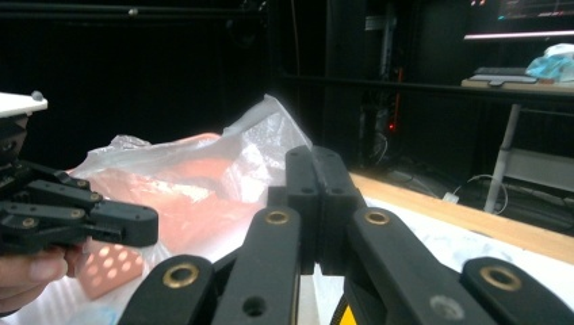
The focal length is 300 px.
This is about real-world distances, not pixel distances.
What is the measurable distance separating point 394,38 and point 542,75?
101.3 cm

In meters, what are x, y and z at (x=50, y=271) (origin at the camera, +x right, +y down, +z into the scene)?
(-0.144, 0.067, 0.178)

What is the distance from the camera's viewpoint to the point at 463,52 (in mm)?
1666

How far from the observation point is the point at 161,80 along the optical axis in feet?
3.943

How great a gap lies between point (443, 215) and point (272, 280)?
1.466 feet

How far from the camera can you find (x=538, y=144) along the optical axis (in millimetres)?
1308

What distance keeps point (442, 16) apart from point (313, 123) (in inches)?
39.31

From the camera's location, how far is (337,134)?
5.409 ft

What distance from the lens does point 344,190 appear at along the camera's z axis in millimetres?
81

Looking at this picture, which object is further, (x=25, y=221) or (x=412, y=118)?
(x=412, y=118)

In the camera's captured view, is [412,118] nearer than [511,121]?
No

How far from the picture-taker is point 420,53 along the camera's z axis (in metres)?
1.843

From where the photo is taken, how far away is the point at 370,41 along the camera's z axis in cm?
187.9

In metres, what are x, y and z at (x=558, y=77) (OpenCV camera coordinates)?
(0.899, -0.279, 0.968)

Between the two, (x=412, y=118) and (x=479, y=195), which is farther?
(x=412, y=118)

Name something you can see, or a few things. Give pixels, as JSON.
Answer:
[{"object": "bag", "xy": [203, 176]}]

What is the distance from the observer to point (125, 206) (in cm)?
19.2

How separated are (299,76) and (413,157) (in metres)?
1.030
